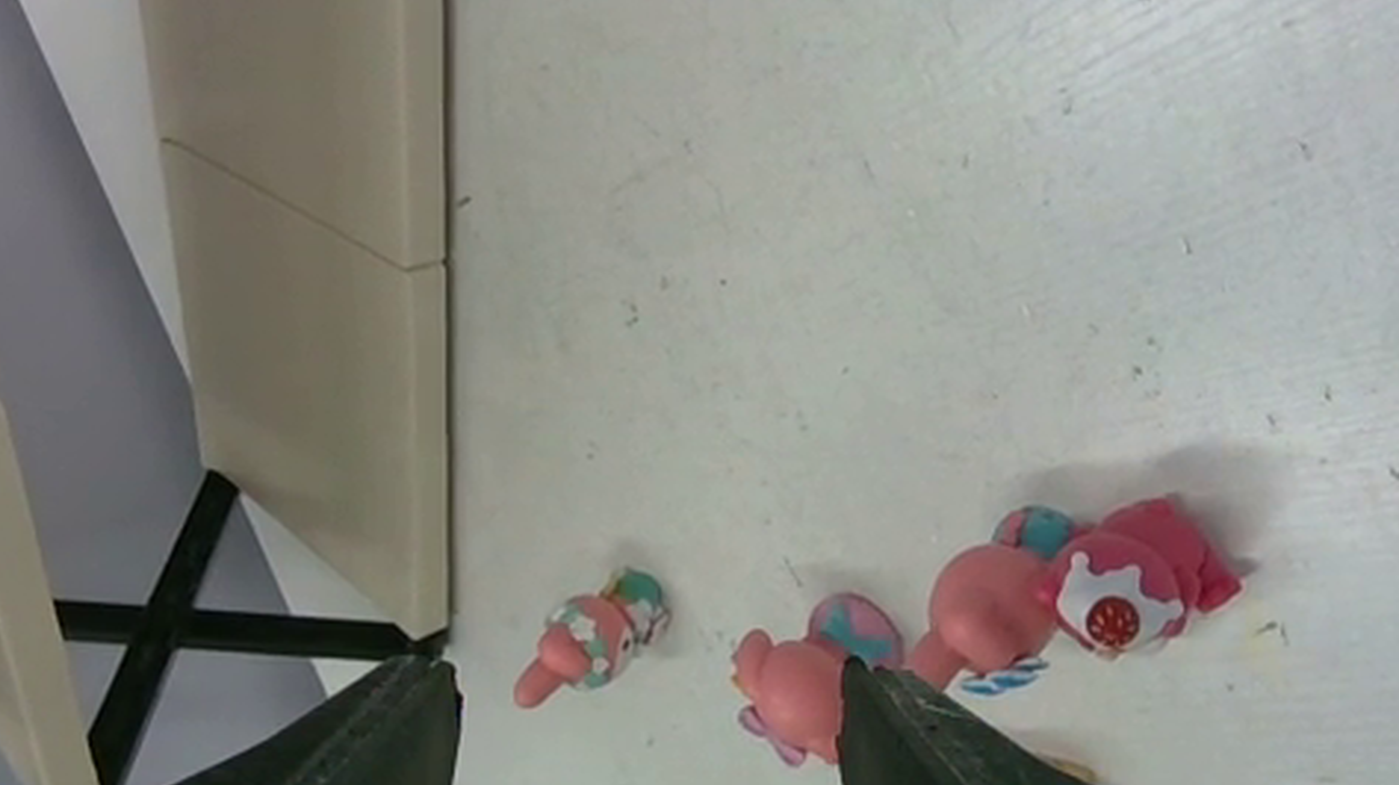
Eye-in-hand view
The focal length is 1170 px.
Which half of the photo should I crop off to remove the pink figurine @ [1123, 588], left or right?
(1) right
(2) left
(1)
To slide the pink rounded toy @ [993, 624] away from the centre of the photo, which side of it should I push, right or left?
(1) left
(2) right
(1)
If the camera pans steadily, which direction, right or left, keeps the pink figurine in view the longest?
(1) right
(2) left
(1)
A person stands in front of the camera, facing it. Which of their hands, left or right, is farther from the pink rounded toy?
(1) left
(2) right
(2)
